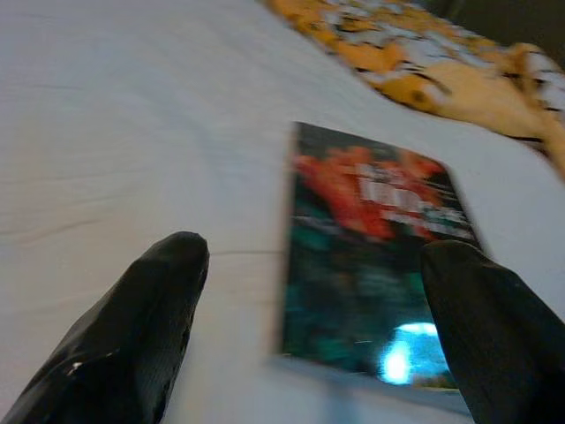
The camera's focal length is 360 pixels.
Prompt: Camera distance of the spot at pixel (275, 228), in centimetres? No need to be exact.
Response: 23

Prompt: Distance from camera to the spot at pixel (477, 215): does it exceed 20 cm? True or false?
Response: true

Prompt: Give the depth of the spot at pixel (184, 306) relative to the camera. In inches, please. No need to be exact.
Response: 3

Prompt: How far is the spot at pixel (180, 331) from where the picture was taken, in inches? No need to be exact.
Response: 3

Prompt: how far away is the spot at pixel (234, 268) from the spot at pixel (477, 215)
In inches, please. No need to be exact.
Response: 9

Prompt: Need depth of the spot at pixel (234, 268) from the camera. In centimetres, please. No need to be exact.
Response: 20

